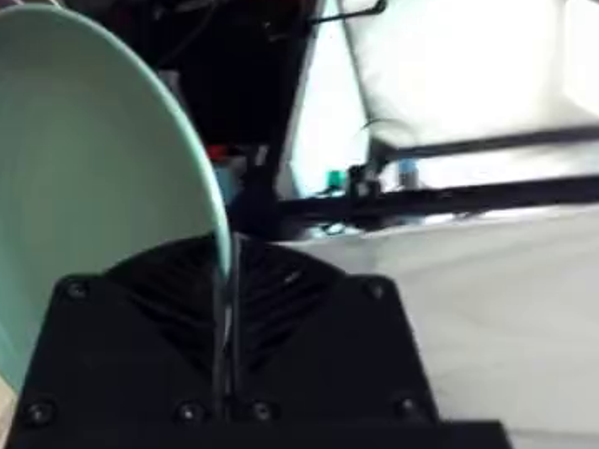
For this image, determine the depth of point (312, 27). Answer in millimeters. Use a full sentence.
In this image, the depth of point (312, 27) is roughly 2401 millimeters.
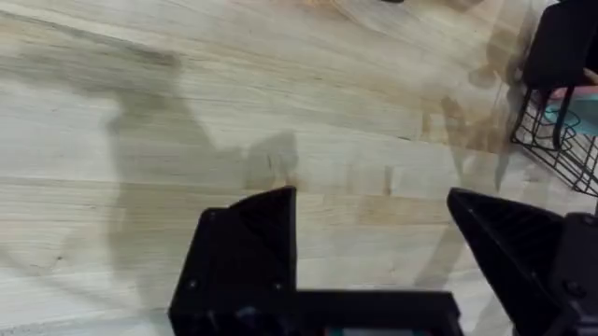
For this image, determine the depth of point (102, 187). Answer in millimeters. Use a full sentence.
In this image, the depth of point (102, 187) is roughly 333 millimeters.
